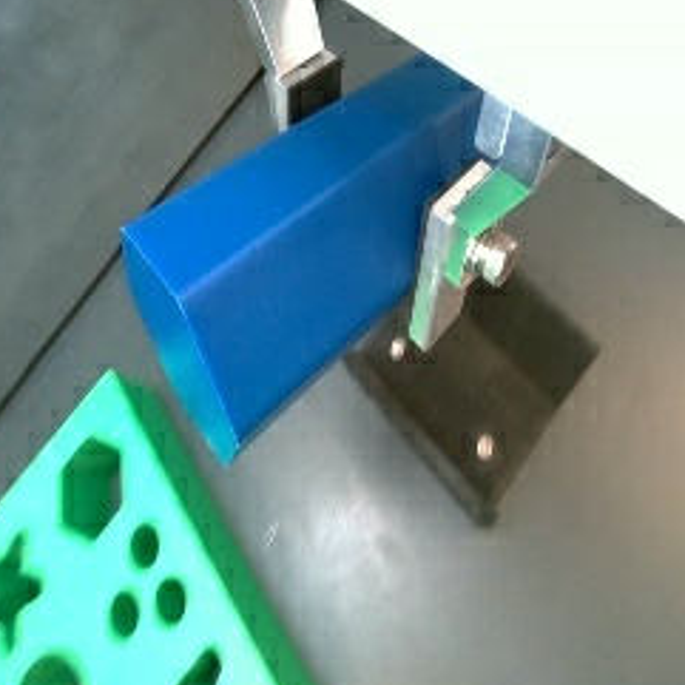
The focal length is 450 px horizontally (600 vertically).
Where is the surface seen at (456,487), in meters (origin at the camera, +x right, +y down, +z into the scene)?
(0.061, 0.058, 0.238)

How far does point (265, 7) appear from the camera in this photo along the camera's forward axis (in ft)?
0.428

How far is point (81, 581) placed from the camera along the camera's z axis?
0.280 meters

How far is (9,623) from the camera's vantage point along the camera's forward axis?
0.290 m

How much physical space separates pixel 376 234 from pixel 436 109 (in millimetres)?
40

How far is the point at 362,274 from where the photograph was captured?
118 mm

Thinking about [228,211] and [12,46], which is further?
[12,46]

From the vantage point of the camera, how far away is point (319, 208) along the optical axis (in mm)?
105

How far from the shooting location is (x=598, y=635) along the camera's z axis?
0.857 feet

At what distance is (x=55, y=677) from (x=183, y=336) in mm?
312

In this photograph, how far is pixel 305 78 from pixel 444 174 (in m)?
0.051

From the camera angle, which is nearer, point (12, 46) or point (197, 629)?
point (197, 629)

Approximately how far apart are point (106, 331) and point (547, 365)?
34.7 cm

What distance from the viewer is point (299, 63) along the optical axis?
0.142 meters

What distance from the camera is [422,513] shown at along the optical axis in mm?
297

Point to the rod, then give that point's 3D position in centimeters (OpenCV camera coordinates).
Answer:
[291, 251], at (-1.2, -1.5, 10.1)

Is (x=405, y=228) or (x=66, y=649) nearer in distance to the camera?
(x=405, y=228)

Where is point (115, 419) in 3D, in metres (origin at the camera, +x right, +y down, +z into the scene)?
(-0.156, 0.039, 0.301)
